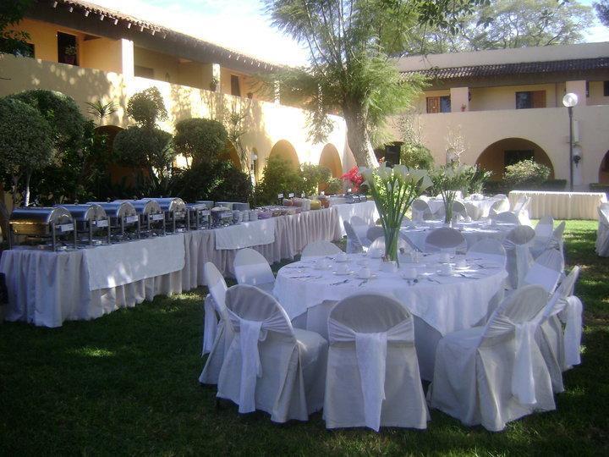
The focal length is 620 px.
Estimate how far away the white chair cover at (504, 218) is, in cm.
845.3
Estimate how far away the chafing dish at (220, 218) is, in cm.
819.5
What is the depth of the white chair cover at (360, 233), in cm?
766.4
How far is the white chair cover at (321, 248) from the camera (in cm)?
554.7
